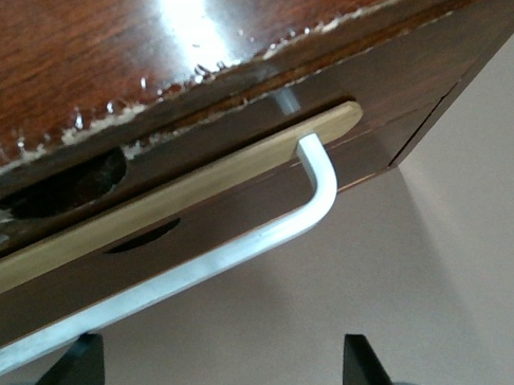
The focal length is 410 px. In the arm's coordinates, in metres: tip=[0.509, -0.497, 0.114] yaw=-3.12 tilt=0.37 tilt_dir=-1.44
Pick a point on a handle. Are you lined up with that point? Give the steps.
Handle: pixel (224, 260)
Going straight down, the gripper lands at: (242, 340)
Offset right in the picture ~ 0.005 m, after correcting for the viewing angle (in raw pixels, the point is left of the landing spot)
Offset up in the picture ~ 0.034 m
Picture right, in the arm's axes = (cos(yaw), sin(yaw)) = (cos(-3.12), sin(-3.12)) = (-1.000, -0.022)
Picture up, in the arm's axes = (-sin(yaw), cos(yaw)) = (0.022, -1.000)
Move = offset right * picture right + offset up * picture up = 0.005 * (-1.000, -0.022) + 0.034 * (0.022, -1.000) = (-0.004, -0.034) m
Target = tip + move = (0.509, -0.497) + (-0.004, -0.034) = (0.505, -0.531) m
Distance to move = sqrt((-0.004)**2 + (-0.034)**2) = 0.034 m
Lined up (within 0.02 m)? 0.034 >= 0.02, so no
